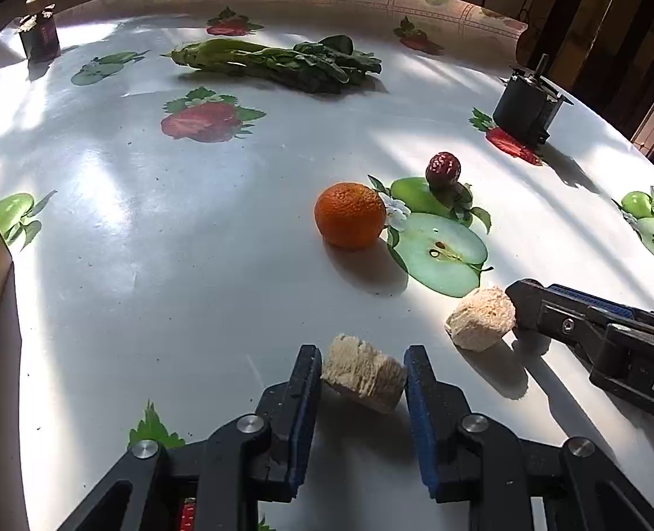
### Say the depth of the surface at 641,296.
0.185 meters

### Say the depth of the surface at 414,372.
0.102 meters

### Say the depth of the surface at 541,10.
0.902 meters

### Say the depth of the surface at 259,356.
0.129 meters

### Say the depth of the surface at 266,268.
0.155 meters

### Say the depth of the surface at 502,100.
0.293 meters

